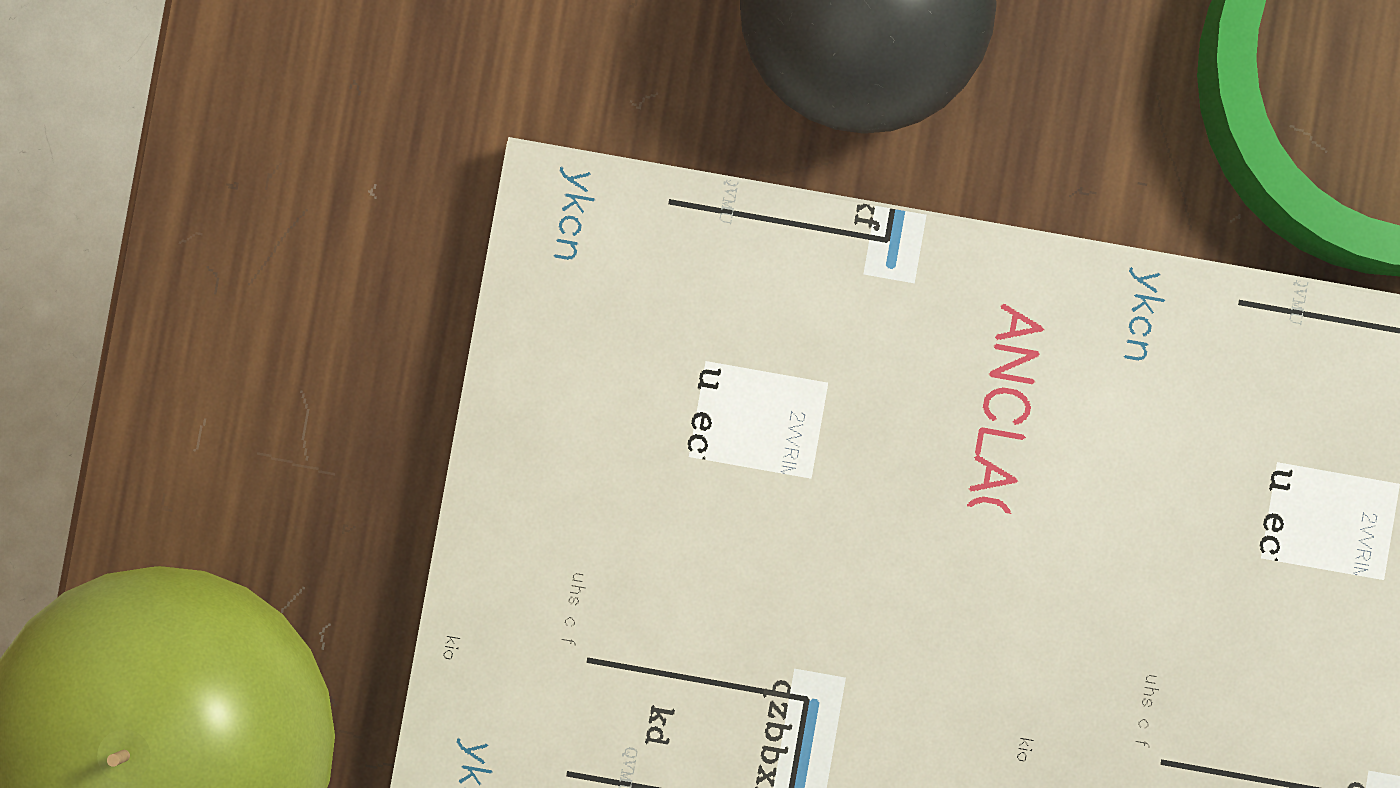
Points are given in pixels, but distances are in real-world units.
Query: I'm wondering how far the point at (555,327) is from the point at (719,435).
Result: 44 mm.
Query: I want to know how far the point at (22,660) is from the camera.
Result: 567 mm.
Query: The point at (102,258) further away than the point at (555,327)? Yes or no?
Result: Yes.
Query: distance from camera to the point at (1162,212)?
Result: 629 mm.
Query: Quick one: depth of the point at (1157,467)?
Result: 610 mm.
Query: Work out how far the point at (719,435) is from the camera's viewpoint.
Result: 611 mm.
